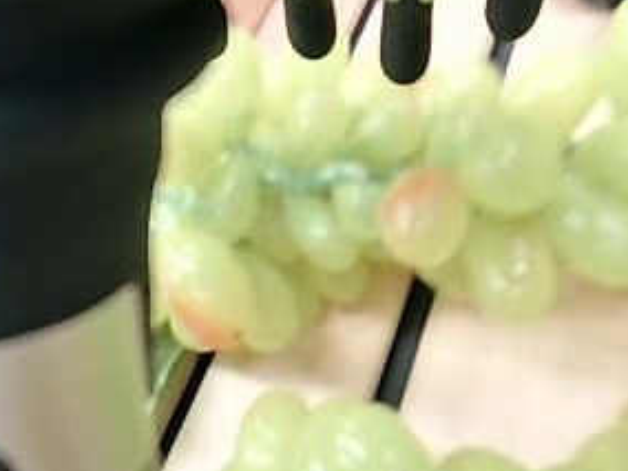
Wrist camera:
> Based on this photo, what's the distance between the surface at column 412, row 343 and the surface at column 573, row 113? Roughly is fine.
8 cm
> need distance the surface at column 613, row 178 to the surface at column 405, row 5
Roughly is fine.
6 cm
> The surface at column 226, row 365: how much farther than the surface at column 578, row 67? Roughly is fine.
5 cm
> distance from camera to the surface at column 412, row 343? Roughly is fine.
20 cm
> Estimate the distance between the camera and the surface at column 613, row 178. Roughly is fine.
16 cm
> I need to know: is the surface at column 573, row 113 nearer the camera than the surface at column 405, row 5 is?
no
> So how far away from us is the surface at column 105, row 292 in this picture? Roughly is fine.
7 cm
